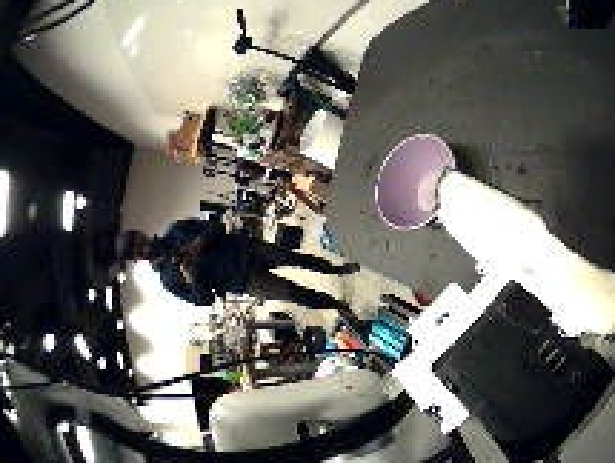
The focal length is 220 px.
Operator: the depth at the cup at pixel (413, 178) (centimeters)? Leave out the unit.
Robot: 42.1
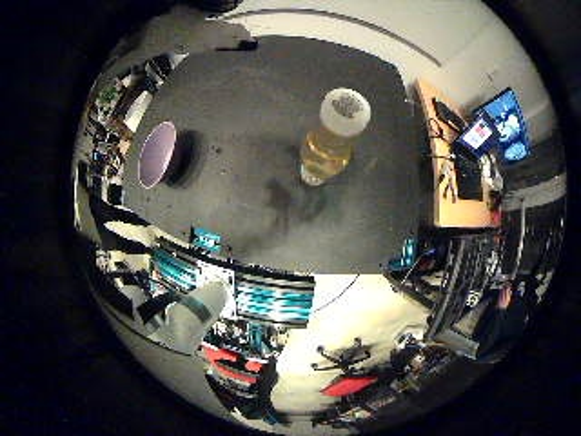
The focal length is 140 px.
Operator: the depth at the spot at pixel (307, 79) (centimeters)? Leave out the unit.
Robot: 39.3
